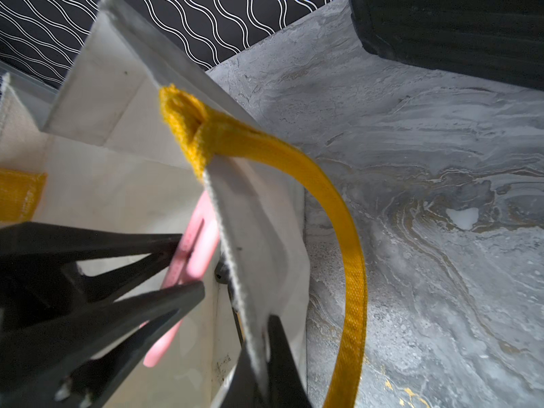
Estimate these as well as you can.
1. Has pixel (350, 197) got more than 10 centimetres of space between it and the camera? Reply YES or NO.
YES
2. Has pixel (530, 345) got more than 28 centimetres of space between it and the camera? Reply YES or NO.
NO
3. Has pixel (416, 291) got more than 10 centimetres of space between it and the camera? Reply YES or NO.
YES
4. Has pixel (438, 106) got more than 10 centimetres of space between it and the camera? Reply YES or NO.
YES
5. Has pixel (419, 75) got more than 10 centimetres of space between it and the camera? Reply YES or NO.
YES
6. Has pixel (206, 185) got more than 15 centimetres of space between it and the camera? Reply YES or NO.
NO
